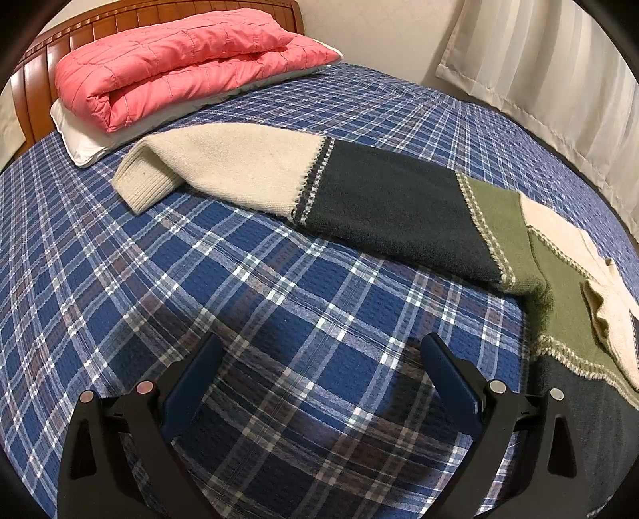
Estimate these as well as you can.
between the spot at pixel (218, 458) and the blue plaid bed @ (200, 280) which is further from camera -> The blue plaid bed @ (200, 280).
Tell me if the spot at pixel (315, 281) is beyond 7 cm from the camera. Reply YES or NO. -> YES.
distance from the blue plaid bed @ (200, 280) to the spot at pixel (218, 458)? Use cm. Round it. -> 9 cm.
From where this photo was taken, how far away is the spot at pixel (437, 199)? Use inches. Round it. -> 7 in.
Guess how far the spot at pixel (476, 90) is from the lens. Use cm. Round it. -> 64 cm.
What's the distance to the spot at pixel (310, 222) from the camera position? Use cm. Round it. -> 14 cm.
